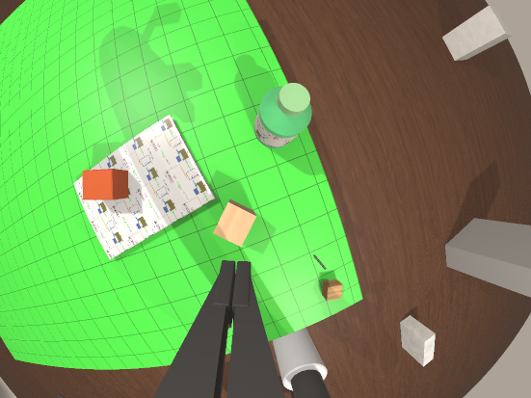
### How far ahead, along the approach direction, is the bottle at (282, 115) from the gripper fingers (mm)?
That'd be 123 mm.

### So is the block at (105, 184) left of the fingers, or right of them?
I'm going with left.

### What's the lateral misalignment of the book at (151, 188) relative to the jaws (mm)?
Maybe 141 mm to the left.

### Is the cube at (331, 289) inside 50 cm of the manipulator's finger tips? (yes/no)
yes

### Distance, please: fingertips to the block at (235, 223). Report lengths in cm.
I estimate 14.1 cm.

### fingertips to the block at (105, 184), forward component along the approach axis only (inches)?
5.1 in from the fingertips.

